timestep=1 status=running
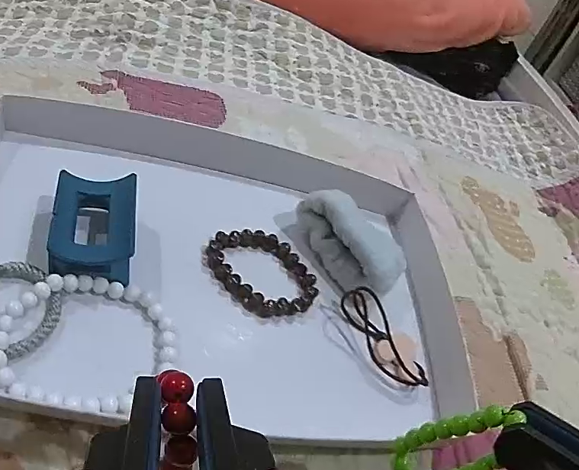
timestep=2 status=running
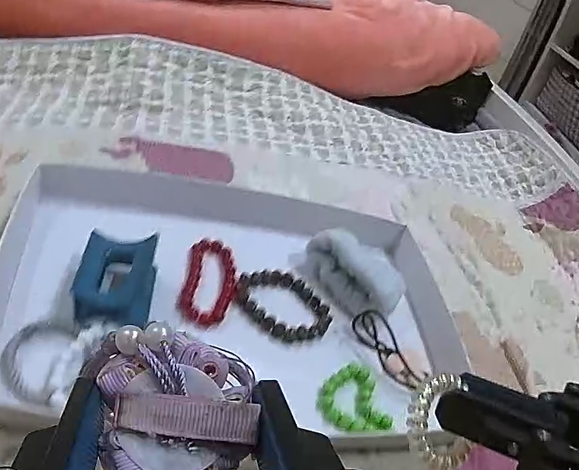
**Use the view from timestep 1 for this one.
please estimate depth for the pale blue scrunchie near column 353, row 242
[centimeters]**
31.4 centimeters

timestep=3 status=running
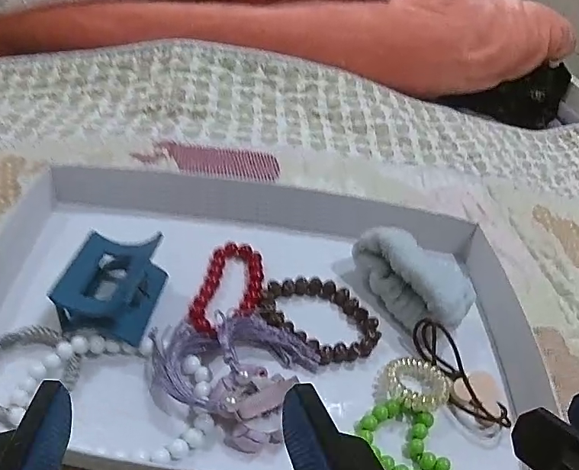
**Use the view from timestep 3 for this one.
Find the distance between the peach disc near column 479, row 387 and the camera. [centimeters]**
26.4 centimeters

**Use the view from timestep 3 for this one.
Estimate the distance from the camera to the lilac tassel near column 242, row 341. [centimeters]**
26.1 centimeters

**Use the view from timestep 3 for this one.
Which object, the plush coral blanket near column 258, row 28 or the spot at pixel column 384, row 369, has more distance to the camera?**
the plush coral blanket near column 258, row 28

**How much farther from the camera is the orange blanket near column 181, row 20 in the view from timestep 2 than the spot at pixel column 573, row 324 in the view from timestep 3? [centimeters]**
22.4 centimeters

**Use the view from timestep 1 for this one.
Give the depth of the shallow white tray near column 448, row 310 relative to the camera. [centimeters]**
33.3 centimeters

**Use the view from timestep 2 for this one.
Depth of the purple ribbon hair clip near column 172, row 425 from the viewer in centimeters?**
10.3 centimeters

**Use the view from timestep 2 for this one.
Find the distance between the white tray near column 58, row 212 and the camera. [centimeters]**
34.1 centimeters

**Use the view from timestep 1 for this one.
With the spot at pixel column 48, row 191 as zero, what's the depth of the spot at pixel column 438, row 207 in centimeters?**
19.6 centimeters

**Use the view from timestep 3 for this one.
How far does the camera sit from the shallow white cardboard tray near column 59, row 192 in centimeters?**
32.4 centimeters

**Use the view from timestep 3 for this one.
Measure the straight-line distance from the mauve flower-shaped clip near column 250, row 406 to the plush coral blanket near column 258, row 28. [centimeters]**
48.1 centimeters

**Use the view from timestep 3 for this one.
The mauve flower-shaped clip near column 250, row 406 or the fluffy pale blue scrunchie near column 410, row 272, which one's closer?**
the mauve flower-shaped clip

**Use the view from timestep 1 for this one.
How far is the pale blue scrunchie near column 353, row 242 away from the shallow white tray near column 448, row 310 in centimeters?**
9.3 centimeters

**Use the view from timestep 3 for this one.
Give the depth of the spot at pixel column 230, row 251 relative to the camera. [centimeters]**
31.2 centimeters

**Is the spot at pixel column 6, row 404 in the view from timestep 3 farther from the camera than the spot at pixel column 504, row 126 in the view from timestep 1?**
no

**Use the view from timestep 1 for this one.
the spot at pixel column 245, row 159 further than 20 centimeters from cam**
yes

